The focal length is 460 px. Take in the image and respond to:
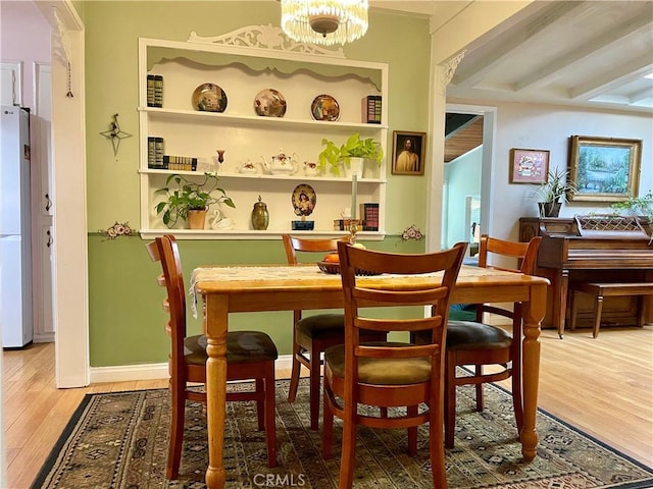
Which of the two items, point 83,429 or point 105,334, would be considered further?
point 105,334

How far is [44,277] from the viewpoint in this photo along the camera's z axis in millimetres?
3809

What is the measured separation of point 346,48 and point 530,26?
4.22 ft

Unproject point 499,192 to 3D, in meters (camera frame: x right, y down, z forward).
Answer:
(1.75, -0.53, 4.69)

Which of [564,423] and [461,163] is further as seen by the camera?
[461,163]

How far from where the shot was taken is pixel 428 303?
5.06 ft

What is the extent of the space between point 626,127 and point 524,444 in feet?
14.7

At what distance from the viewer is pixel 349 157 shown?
10.5 feet

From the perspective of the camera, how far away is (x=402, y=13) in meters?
3.27

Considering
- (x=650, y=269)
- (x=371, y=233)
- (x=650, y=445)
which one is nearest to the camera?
(x=650, y=445)

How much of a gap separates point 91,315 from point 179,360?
146 centimetres

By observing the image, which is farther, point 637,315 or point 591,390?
point 637,315

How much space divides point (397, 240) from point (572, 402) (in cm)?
149

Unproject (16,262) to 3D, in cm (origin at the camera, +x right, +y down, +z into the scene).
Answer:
(-239, 14, 358)

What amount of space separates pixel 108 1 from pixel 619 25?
3.37 metres

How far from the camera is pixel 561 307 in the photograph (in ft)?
13.7

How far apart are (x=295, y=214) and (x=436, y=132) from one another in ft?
3.88

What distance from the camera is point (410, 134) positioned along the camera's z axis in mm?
3363

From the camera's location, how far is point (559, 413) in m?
2.49

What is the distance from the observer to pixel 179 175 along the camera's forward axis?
3051 millimetres

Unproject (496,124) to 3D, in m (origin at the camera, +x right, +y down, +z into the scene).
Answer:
(1.70, -1.20, 4.65)

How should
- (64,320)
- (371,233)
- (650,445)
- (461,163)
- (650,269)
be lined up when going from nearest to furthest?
(650,445), (64,320), (371,233), (650,269), (461,163)

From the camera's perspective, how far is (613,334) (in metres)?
4.37
